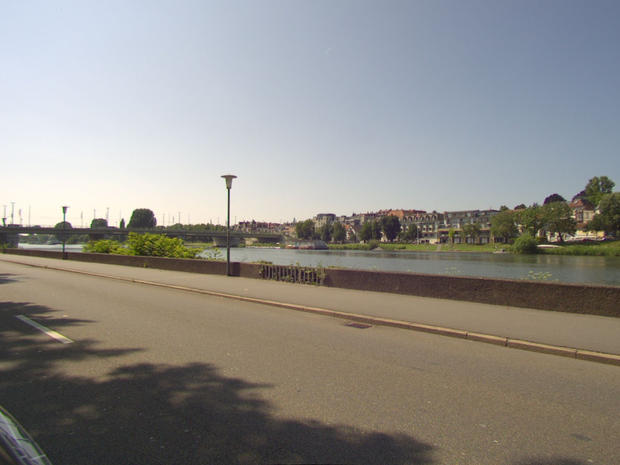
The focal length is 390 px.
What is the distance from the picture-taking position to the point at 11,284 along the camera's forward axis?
13.4 m

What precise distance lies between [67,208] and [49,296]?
22.5 m

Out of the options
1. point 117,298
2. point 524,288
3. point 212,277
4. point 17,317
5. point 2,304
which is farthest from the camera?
point 212,277

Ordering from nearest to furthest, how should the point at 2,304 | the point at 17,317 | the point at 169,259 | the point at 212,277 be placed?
the point at 17,317, the point at 2,304, the point at 212,277, the point at 169,259

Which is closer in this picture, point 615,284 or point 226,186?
point 615,284

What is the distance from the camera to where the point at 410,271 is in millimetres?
10697

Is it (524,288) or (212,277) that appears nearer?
(524,288)

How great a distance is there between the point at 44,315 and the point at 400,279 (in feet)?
26.5

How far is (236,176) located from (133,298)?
6.78m

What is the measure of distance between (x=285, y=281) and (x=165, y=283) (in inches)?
164

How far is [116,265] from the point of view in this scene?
22738 millimetres

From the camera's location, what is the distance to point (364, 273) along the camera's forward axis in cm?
1109

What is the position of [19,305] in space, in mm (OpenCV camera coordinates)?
(-6527, 1597, 8760)

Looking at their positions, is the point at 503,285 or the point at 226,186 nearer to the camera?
the point at 503,285

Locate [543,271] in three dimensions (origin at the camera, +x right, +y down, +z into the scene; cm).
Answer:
(559, 92, 919)

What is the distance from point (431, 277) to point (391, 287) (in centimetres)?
118

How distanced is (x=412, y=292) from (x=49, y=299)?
9.19 m

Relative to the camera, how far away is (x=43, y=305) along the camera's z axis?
8829 mm

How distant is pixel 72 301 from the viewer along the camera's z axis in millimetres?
9565

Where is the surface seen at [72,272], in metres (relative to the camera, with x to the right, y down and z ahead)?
(-11.61, 1.87, 19.00)

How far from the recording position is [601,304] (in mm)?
7362

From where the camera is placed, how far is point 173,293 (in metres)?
11.2

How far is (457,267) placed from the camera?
10.6 metres
